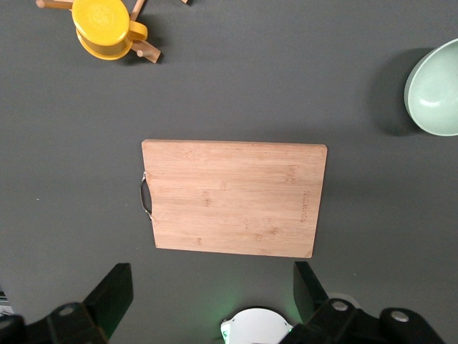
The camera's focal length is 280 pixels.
How far is the wooden cutting board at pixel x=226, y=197 beyond where the jaws currently end, along the gripper axis? Use mm. Number only.
Answer:
367
